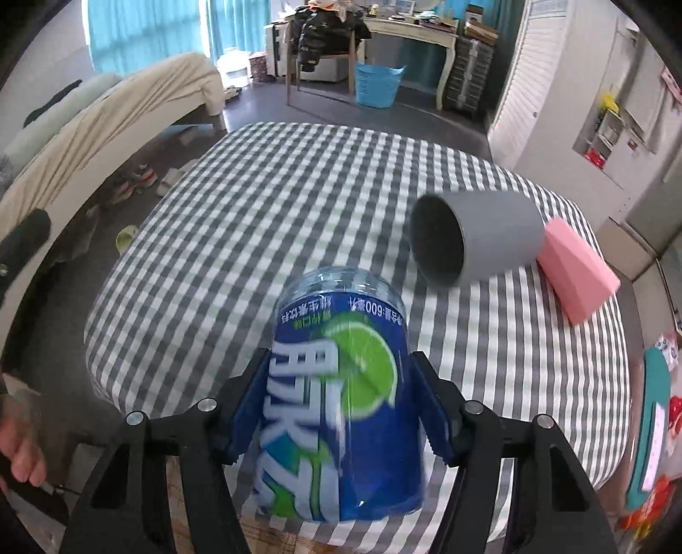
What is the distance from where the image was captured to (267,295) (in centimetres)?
18.9

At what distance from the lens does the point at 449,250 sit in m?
0.205

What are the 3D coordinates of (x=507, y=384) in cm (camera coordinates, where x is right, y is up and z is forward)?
(12.5, -7.3, 15.8)

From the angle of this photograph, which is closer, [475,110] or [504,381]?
[504,381]

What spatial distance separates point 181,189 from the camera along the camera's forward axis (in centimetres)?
25.2

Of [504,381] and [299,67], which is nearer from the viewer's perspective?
[504,381]

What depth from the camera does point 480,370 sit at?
16.4 cm

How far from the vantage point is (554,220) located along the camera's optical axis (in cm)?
18.7

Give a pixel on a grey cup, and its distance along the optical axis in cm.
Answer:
(478, 239), 14.5 cm

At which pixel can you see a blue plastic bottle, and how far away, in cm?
(341, 396), 7.8 cm

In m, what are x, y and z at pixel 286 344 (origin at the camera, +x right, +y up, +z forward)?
(-0.021, -0.022, 0.096)

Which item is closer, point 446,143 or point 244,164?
point 244,164

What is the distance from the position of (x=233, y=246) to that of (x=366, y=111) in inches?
70.46

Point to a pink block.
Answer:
(576, 277)

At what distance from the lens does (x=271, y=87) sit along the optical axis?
6.057ft

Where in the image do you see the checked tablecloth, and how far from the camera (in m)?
(264, 222), 0.227 m

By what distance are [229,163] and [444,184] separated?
256 mm

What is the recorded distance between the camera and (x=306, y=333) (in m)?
0.094

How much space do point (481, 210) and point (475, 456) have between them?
148 millimetres

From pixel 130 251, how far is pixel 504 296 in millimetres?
361

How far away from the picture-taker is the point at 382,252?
0.702 ft
